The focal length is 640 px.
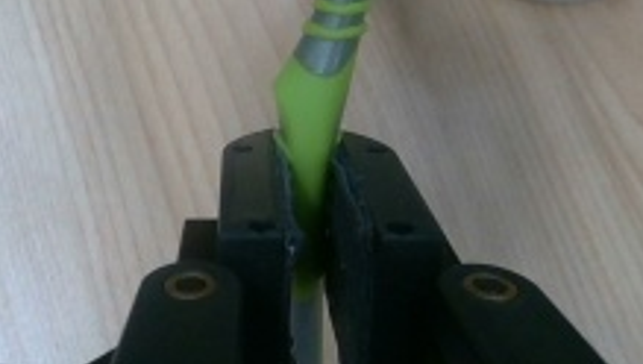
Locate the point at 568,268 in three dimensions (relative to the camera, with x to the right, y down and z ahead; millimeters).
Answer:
(68, 24, 190)

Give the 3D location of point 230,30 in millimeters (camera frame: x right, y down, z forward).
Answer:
(-27, -44, 182)

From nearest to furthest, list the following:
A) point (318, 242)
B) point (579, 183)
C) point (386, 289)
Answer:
point (386, 289), point (318, 242), point (579, 183)

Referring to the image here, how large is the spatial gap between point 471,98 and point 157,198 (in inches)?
3.74

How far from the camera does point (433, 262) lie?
3.10 inches

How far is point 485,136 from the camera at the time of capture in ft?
0.627

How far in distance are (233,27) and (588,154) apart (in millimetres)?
110

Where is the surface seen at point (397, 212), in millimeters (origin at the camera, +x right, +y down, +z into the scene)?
(9, 4, 84)

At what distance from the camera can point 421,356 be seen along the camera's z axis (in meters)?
0.082

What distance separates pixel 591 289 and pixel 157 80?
0.446 feet

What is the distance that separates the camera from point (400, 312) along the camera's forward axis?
8.0 centimetres

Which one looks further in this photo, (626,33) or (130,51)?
(626,33)

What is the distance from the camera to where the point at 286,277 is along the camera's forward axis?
0.079 metres

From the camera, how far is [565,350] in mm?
66

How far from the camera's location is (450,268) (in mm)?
78

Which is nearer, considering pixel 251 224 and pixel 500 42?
pixel 251 224

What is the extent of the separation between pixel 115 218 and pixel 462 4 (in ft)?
0.391

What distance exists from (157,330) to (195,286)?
1.0cm

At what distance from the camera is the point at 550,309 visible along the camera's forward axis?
0.072 m

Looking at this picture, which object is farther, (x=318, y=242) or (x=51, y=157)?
(x=51, y=157)

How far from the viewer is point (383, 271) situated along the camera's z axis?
7.8cm

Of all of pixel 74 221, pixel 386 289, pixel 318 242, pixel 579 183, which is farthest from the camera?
pixel 579 183
